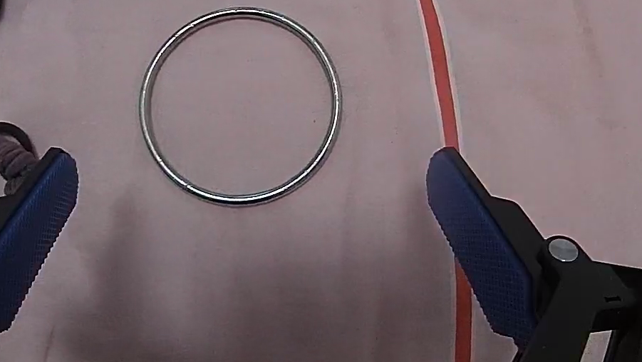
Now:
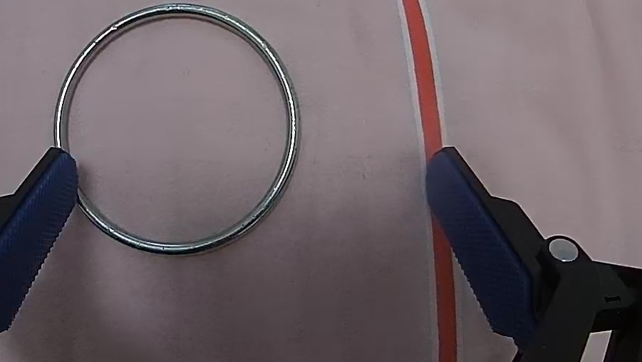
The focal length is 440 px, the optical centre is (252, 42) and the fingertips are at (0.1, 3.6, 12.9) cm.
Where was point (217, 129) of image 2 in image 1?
[276, 105]
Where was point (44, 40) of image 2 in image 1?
[128, 36]
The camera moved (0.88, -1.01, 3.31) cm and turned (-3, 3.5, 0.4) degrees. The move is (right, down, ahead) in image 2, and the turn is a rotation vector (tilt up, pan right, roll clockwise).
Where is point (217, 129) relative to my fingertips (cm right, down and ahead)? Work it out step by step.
Same point in image 1: (276, 105)
Lens distortion: small
With the camera's turn undone = (276, 105) rotated by (3, -3.5, -0.4) degrees = (249, 81)
Disparity in y = 81 - 129 = -48 px
Pixels from centre = 81 - 42 = 39 px
Depth = (focal length * move down - pixels from centre * move ahead) / disparity = (440 * (-1.01) - 39 * 3.31) / (-48) = (-444.4 - 129.09) / (-48) = -573.49 / (-48) = 11.9 cm
Right of the camera = (x - centre x) * depth / focal length = (217 - 252) * 11.9 / 440 = -0.9 cm
Down from the camera = (y - centre y) * depth / focal length = (129 - 42) * 11.9 / 440 = 2.4 cm
Offset = (right, down, depth) - fingertips = (-0.9, 2.4, 11.9) - (0.1, 3.6, 12.9) = (-1.0, -1.2, -1.0) cm
Would closing now pinch that exact spot? maybe
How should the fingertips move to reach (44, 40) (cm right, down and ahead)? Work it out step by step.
Same point in image 1: (128, 36)
Lens distortion: too large to triangulate
Estimated depth ≈ 13.5 cm
Right of the camera ≈ -6.9 cm
Down from the camera ≈ -0.1 cm
Offset = (right, down, depth) - fingertips = (-6.9, -0.1, 13.5) - (0.1, 3.6, 12.9) = (-7.0, -3.7, 0.6) cm
Would closing now pinch that exact spot? no
